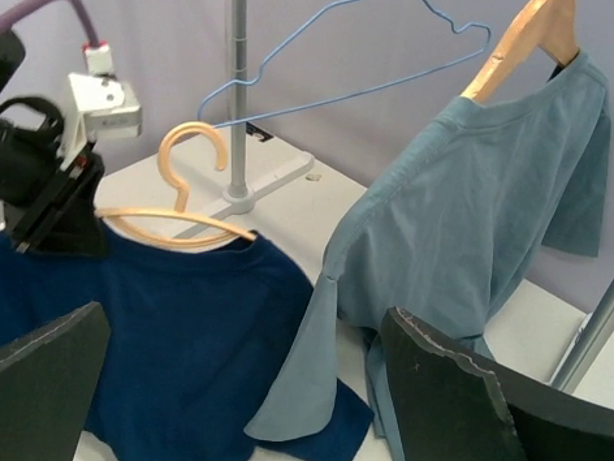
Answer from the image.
From the viewpoint of this photo, the surface at column 60, row 184 is 37.1 cm away.
Weighing the surface at column 271, row 150 against the surface at column 27, row 172 for camera distance, the nearer is the surface at column 27, row 172.
The surface at column 318, row 317 is at a depth of 41.3 cm.
The picture puts the surface at column 119, row 98 at a depth of 36.0 cm.
The depth at the surface at column 531, row 167 is 53.6 cm.
The surface at column 35, row 350 has a depth from the camera of 10.0 cm.
distance from the surface at column 27, row 172 to the surface at column 531, row 167 is roughly 46.5 cm
